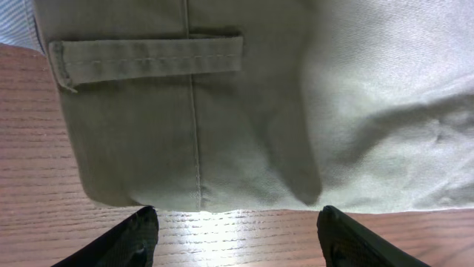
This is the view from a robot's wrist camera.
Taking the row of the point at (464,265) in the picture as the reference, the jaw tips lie above it.
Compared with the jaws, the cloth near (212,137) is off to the left.
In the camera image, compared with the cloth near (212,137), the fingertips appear lower.
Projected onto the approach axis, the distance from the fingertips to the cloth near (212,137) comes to 0.035 metres.
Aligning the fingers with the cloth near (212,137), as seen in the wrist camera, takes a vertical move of 0.019 metres up.
